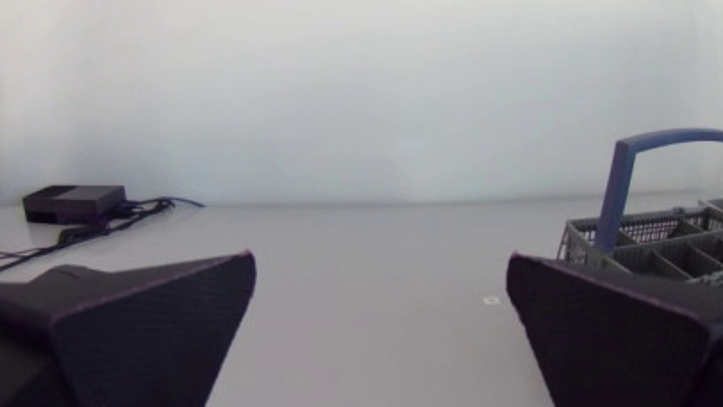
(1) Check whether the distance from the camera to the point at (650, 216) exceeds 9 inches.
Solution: yes
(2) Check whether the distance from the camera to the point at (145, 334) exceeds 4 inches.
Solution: no
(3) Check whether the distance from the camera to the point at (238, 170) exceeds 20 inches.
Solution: yes
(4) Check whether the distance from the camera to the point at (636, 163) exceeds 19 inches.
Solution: yes
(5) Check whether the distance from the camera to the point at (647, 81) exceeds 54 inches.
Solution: no
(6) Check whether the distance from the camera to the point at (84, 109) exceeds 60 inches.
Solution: no
